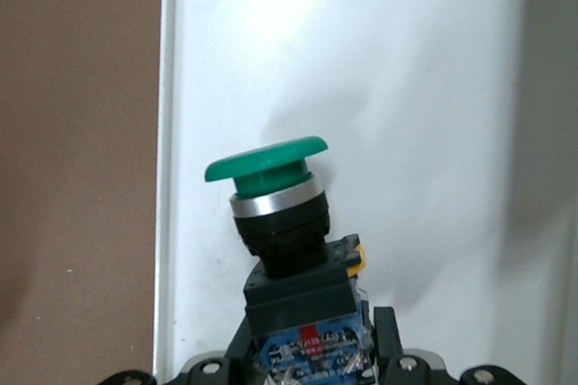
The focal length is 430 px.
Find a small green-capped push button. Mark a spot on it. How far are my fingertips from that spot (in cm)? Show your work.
Where the fingertips would meet: at (320, 332), depth ≈ 16.4 cm
Small green-capped push button: at (269, 169), depth ≈ 12.1 cm
Ahead = object depth − fingertip depth = 12.1 − 16.4 = -4.3 cm
Right of the fingertips ≈ -1.2 cm
Down from the fingertips ≈ -6.2 cm
Total distance = √(ahead² + right² + down²) = √((-4.3)² + (-1.2)² + (-6.2)²) = 7.6 cm
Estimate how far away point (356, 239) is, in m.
0.143
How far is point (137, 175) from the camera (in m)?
0.252
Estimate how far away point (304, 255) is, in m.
0.126
